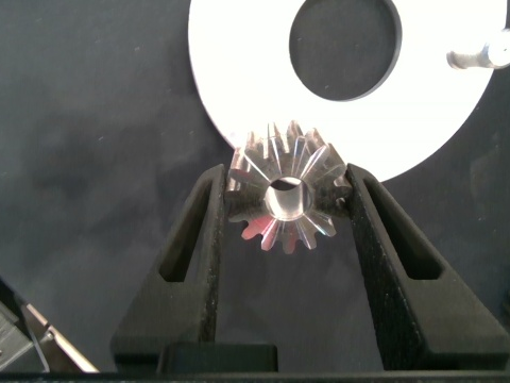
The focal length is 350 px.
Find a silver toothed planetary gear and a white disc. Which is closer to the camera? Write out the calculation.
Silver toothed planetary gear: at (288, 186), depth ≈ 12.4 cm
White disc: at (386, 128), depth ≈ 16.4 cm
Depths: 12.4 < 16.4
Answer: silver toothed planetary gear
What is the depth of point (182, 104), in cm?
16.7
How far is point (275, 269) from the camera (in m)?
0.20
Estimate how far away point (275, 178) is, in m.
0.11
